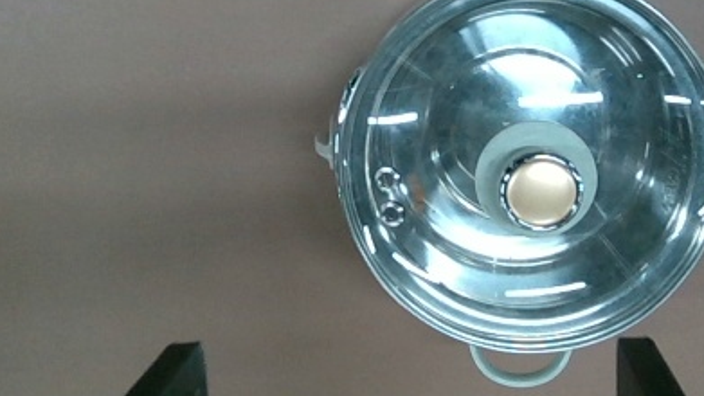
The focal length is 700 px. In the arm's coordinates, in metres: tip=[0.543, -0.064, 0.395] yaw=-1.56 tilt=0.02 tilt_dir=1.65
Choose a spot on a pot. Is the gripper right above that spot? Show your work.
Pot: at (523, 150)
Going straight down, the gripper lands at: (450, 120)
Gap right in the image ~ 0.044 m
Gap up in the image ~ 0.004 m
Image right, in the arm's axes = (cos(yaw), sin(yaw)) = (cos(-1.56), sin(-1.56)) = (0.011, -1.000)
Image up, in the arm's axes = (-sin(yaw), cos(yaw)) = (1.000, 0.011)
Move = gap right * image right + gap up * image up = 0.044 * (0.011, -1.000) + 0.004 * (1.000, 0.011) = (0.004, -0.044) m
Goal = tip + move = (0.543, -0.064) + (0.004, -0.044) = (0.547, -0.108) m
Length of the move = sqrt(0.004**2 + (-0.044)**2) = 0.044 m
Lined up (within 0.02 m)? 0.044 >= 0.02, so no
